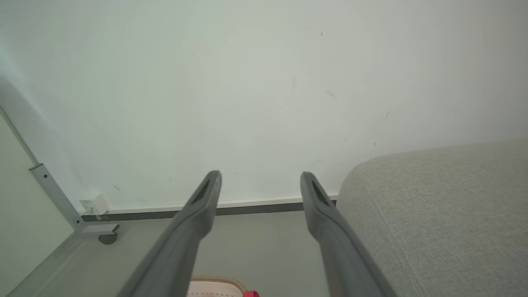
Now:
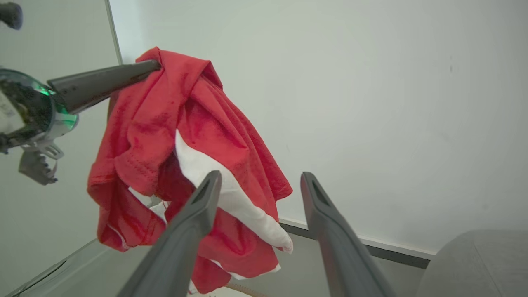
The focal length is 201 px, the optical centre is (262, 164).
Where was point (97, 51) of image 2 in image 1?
out of view
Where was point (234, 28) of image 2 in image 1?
[110, 18]
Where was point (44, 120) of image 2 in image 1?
moved
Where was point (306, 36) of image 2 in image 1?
[188, 20]
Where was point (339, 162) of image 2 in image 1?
[251, 139]
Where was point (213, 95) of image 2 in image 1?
moved
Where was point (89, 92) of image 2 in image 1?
moved
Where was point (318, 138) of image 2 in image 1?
[226, 120]
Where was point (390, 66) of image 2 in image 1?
[270, 43]
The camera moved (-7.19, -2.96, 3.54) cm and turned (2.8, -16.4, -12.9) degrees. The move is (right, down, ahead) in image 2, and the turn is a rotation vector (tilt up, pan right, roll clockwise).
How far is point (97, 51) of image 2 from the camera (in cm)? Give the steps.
Match in image 1: out of view, so can't triangulate
Estimated depth: about 72.0 cm
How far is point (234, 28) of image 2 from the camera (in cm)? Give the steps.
Match in image 1: (110, 18)
Lens distortion: too large to triangulate
Estimated depth: about 62.4 cm
